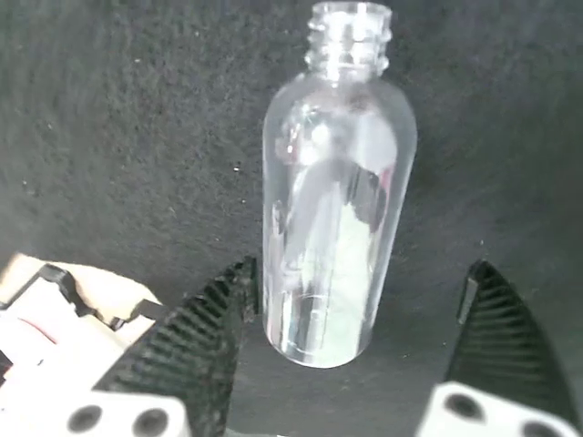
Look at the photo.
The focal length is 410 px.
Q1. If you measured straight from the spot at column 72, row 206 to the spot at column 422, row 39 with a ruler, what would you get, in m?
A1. Approximately 0.151 m.

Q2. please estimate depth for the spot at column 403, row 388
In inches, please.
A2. Approximately 7.9 in.

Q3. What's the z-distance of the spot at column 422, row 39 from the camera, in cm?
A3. It's roughly 11.6 cm from the lens.

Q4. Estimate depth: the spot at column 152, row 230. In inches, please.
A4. Estimated at 7.0 in.

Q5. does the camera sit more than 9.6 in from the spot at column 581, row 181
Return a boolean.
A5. False

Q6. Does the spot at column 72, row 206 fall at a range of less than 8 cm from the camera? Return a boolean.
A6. False

